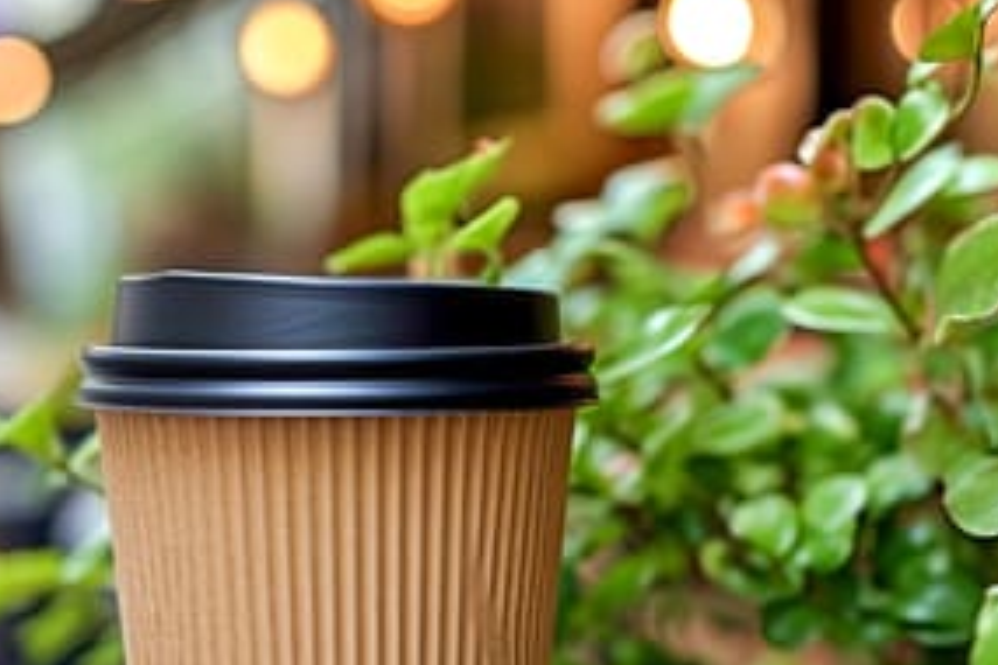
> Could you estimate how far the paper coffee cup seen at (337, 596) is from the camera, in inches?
25.2 in
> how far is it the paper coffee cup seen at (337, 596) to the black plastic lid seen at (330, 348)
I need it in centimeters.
4.6 cm
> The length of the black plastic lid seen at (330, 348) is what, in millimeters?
85 mm
